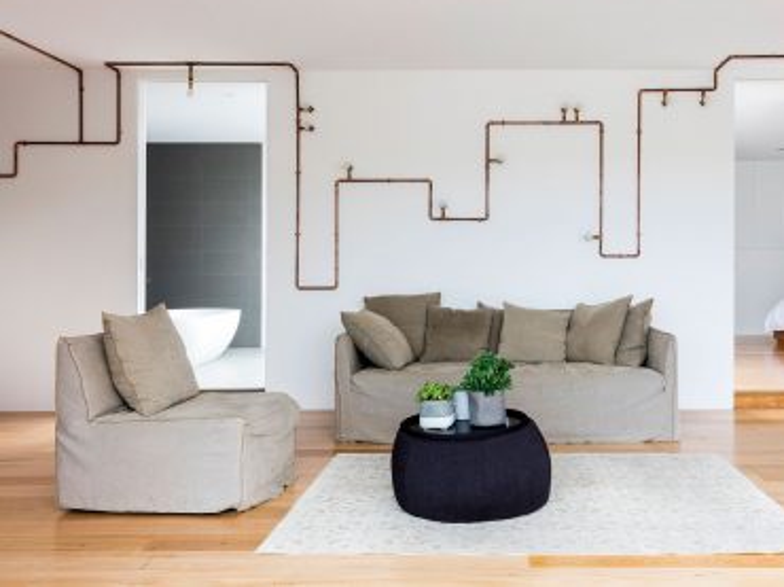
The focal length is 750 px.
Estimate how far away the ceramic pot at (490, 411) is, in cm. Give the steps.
Endpoints: (469, 410), (506, 410)
Actual size ≈ 16.4 cm
Size in pixels = 506 − 469 = 37 px
Distance from the camera = focal length × actual size ÷ size in pixels = 750 × 16.4 ÷ 37 = 332.4 cm
